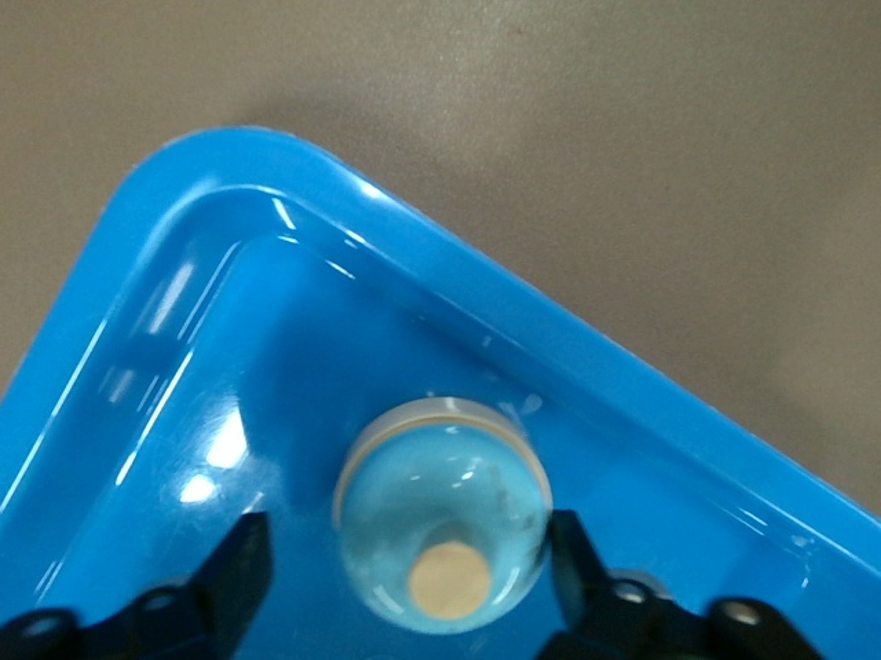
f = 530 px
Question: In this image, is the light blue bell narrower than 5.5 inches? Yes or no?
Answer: Yes

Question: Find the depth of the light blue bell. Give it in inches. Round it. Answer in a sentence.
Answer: The camera is 5 inches from the light blue bell.

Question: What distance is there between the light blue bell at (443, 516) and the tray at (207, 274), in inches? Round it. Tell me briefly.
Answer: Around 4 inches, point to point.

